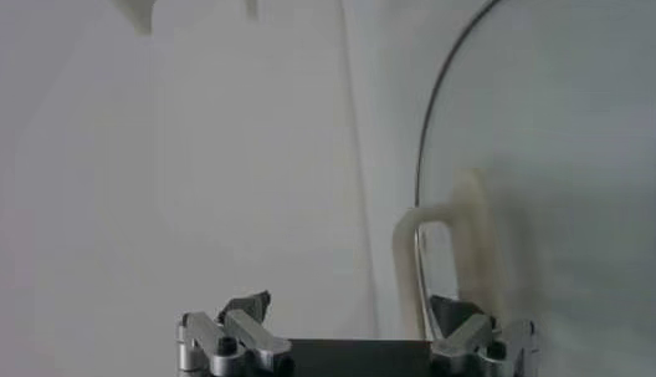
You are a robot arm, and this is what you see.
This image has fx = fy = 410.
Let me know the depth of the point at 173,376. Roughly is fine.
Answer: 51 centimeters.
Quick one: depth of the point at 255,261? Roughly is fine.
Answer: 52 centimeters.
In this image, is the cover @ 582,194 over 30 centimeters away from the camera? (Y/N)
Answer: N.
